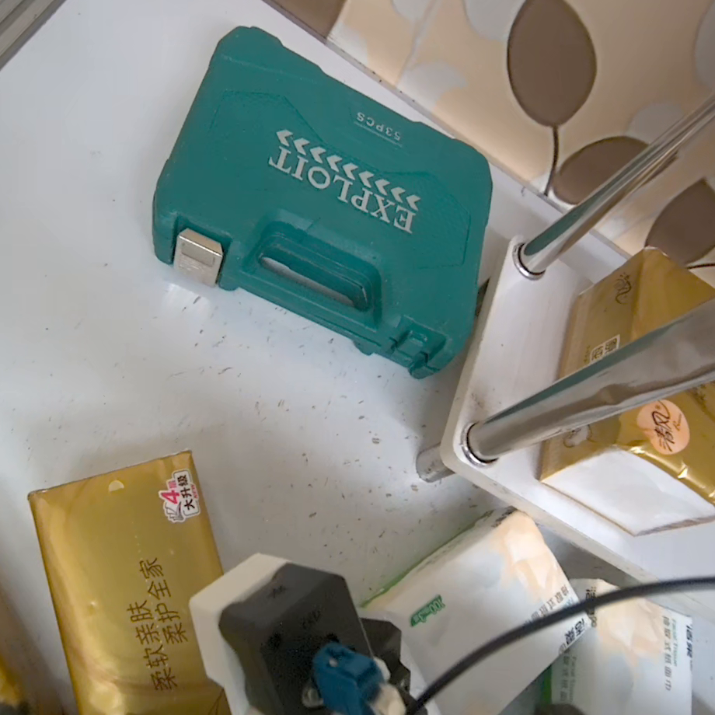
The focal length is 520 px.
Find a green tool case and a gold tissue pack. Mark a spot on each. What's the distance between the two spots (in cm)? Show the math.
Green tool case: at (319, 201), depth ≈ 37.6 cm
Gold tissue pack: at (123, 525), depth ≈ 26.1 cm
Gap in the image plane ≈ 22.7 cm
Depth gap = 37.6 − 26.1 = 11.5 cm
Total distance = √(gap in the image plane² + depth gap²) = √(22.7² + 11.5²) = 25.4 cm
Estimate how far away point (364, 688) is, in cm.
12.8
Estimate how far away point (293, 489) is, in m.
0.372
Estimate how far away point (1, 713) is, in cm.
8.7
